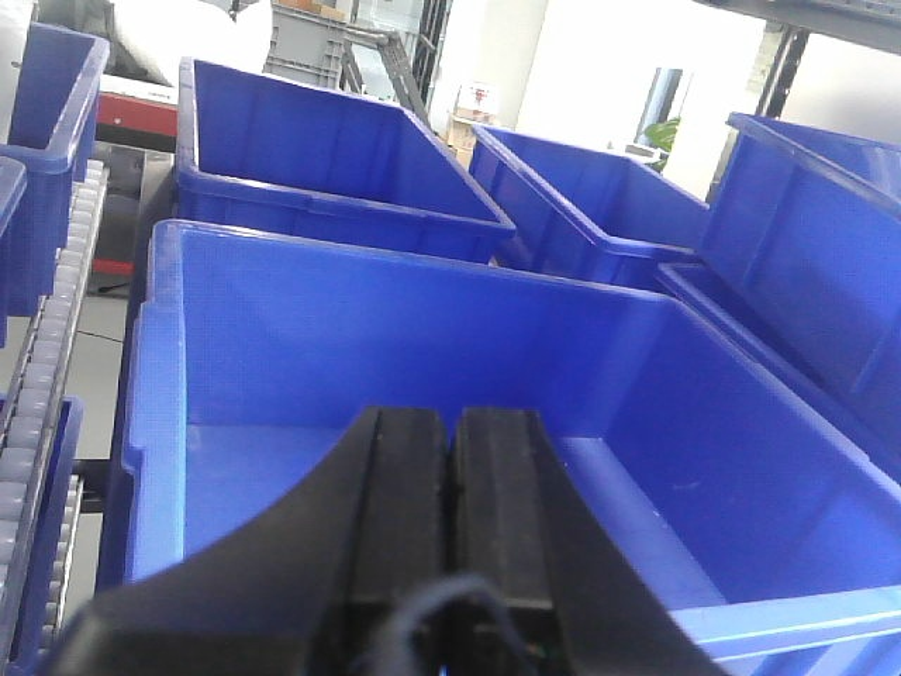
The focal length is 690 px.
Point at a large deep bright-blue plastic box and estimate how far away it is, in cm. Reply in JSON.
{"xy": [279, 155], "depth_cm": 106.5}
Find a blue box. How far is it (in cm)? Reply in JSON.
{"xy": [645, 226], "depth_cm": 111.1}
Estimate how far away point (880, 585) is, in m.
0.454
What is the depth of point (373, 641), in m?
0.073
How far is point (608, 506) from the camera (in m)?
0.613
